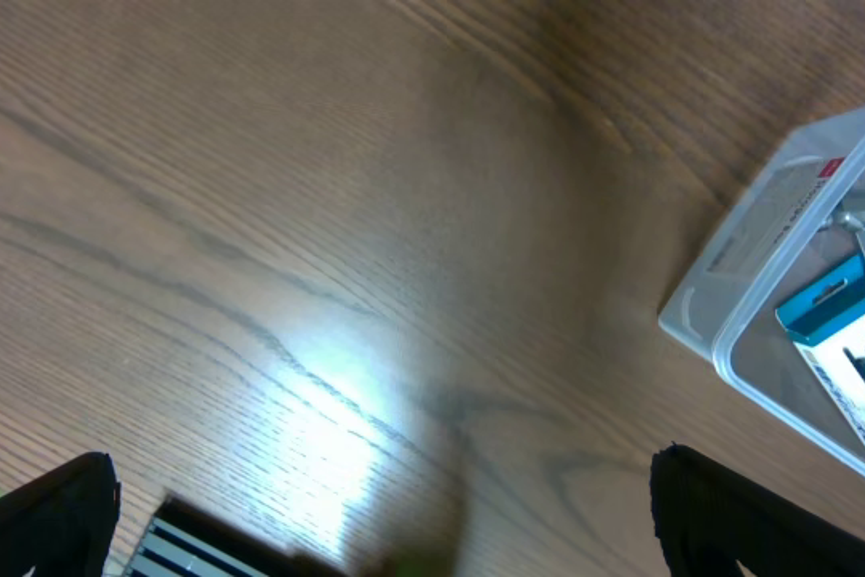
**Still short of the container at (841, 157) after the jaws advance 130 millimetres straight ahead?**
Yes

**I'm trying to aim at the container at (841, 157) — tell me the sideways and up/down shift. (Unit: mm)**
229 millimetres right and 17 millimetres up

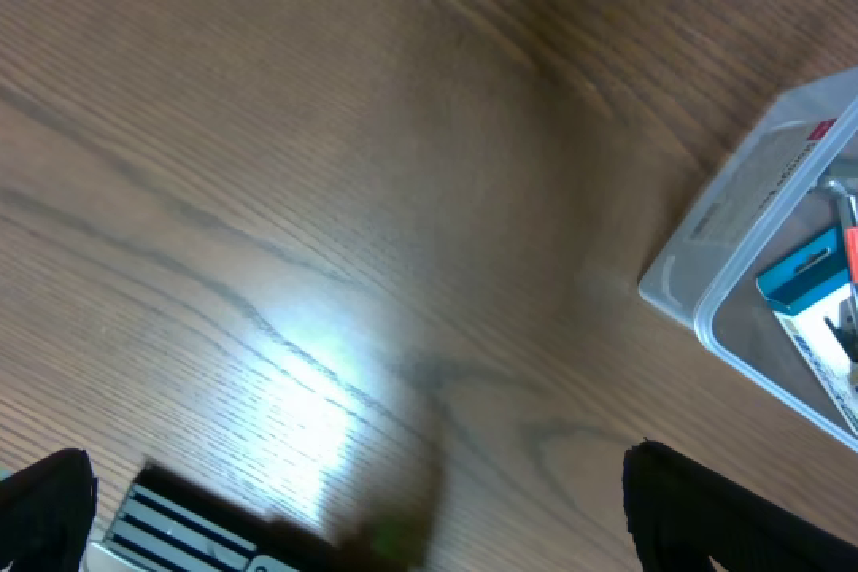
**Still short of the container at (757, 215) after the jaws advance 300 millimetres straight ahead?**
No

